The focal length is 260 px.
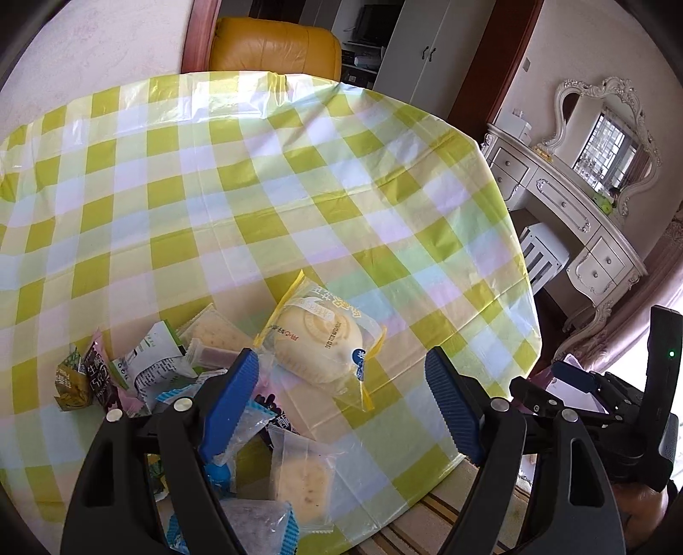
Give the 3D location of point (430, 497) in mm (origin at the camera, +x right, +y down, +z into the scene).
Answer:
(75, 182, 160)

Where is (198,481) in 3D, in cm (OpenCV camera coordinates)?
(-3.4, 4.7, 4.2)

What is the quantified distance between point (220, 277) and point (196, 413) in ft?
0.666

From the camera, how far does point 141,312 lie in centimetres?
19.6

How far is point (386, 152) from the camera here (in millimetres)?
409

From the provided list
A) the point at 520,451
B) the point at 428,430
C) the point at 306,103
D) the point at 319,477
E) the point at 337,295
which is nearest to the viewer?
the point at 520,451

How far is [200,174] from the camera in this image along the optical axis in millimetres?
328

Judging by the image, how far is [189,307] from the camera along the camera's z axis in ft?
0.712

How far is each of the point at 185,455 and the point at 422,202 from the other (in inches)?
16.00

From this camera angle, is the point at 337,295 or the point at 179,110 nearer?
the point at 337,295

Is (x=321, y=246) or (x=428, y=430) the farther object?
(x=321, y=246)

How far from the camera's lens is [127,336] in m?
0.177

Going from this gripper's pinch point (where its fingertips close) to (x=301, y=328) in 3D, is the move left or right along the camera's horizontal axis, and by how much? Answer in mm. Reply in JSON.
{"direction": "left", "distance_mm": 28}

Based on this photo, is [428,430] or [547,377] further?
[547,377]

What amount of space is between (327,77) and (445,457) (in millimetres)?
1601

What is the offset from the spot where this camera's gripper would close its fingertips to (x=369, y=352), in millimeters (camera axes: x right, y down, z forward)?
(21, 20, 72)

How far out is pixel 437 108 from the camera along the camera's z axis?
150.2 cm

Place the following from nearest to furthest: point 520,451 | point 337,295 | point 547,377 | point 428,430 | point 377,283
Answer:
point 520,451
point 428,430
point 337,295
point 377,283
point 547,377

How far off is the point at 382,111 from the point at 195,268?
43.4cm

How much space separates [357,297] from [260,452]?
0.182 meters

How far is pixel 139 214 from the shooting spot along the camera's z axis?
26.2 cm

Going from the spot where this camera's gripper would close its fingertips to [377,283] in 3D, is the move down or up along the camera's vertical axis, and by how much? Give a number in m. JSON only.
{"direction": "up", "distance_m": 0.036}

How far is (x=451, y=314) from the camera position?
30.2 cm

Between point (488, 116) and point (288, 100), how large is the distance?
1328 mm

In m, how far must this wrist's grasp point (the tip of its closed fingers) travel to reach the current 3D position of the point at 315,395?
0.093

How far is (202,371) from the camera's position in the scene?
0.170 meters

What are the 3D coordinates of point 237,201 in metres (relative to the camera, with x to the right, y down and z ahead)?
(-0.144, -0.112, 0.326)
